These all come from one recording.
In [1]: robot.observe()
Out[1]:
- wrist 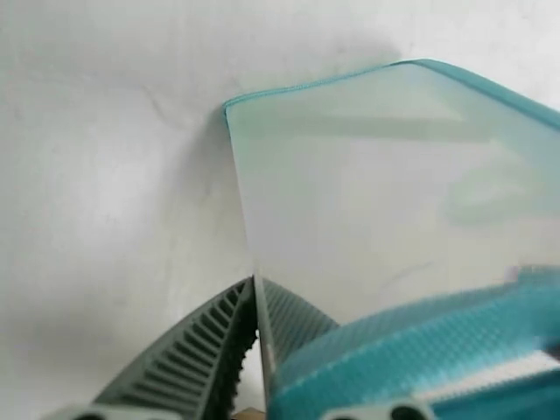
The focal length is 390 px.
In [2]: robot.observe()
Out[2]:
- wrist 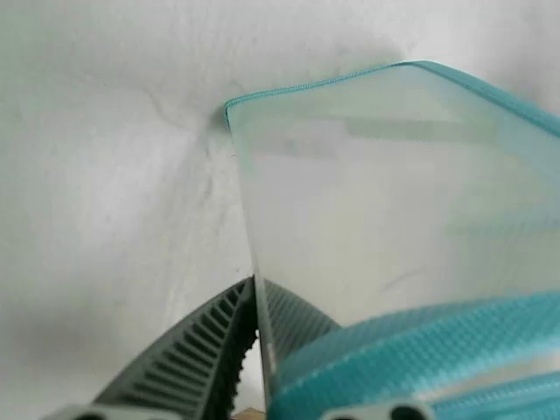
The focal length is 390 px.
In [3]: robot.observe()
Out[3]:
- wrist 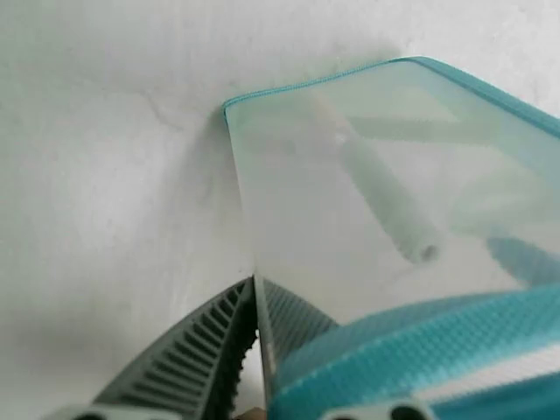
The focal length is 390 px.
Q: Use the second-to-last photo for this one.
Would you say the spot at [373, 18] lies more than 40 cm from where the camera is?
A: no
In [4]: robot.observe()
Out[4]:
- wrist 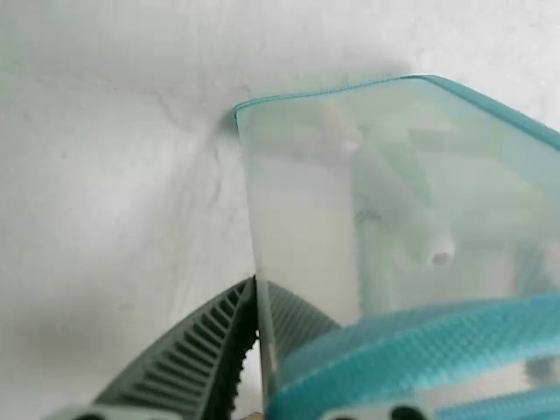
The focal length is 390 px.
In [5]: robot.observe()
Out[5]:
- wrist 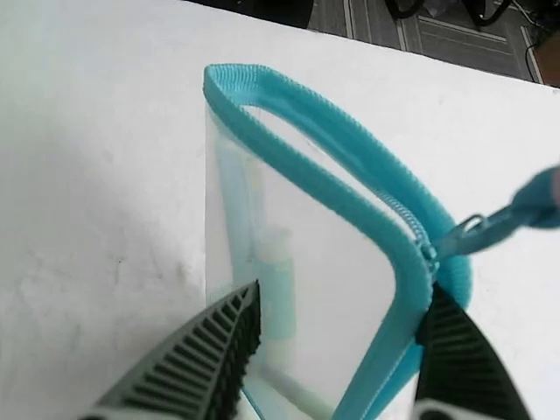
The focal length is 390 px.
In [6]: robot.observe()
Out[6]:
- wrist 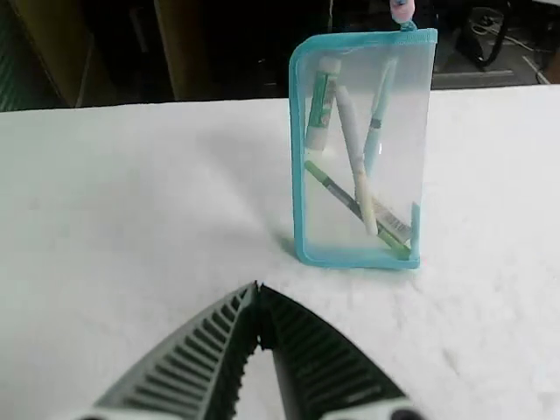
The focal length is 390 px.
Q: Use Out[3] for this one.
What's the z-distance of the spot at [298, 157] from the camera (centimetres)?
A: 22.0 cm
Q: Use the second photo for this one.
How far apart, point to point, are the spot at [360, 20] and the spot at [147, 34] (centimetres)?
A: 12.5 cm
